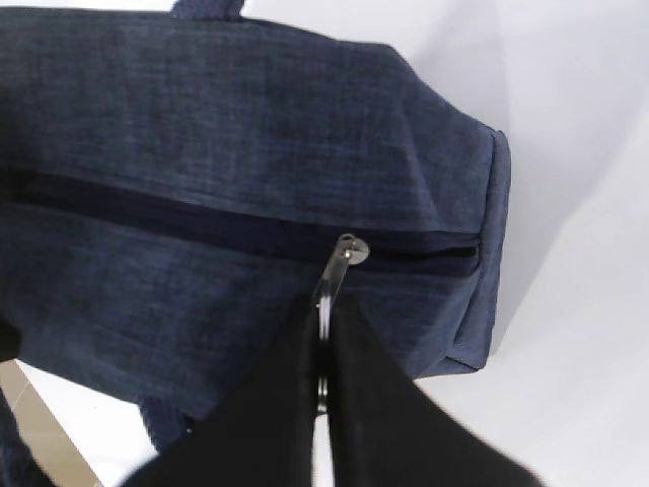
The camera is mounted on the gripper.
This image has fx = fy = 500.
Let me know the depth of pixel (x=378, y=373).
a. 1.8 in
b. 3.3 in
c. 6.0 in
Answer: b
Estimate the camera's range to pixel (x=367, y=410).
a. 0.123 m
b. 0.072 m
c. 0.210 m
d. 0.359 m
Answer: b
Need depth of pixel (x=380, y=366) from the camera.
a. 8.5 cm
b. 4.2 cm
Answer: a
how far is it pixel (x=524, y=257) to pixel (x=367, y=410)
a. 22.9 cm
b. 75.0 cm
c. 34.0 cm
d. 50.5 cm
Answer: a
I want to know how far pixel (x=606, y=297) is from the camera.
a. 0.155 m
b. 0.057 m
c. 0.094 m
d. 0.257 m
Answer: d
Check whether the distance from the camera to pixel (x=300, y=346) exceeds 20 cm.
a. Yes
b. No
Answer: b
